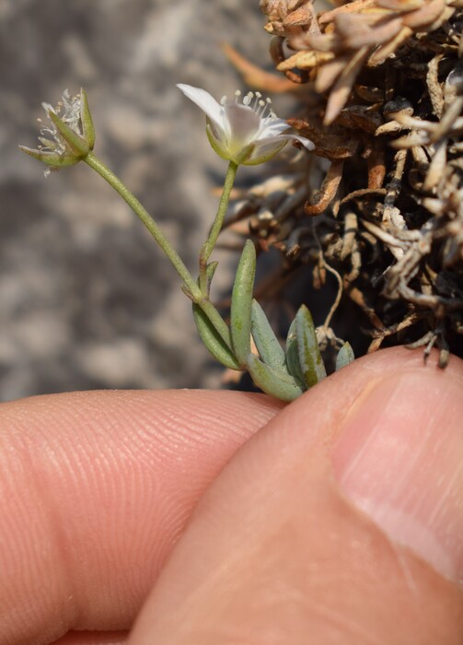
Please tell me the depth of the small white flower near (243, 126) as seen from the camera.
about 79 millimetres
Please tell me the depth of the white petal near (204, 102) as seen from the camera.
about 80 millimetres
Please tell me the depth of the green stem near (166, 244) as seen from the camera.
about 79 millimetres
Please tell me the depth of the point at (311, 374) as seen from the camera.
about 84 millimetres
Please tell me the depth of the point at (234, 337) as seen from the camera.
about 82 millimetres
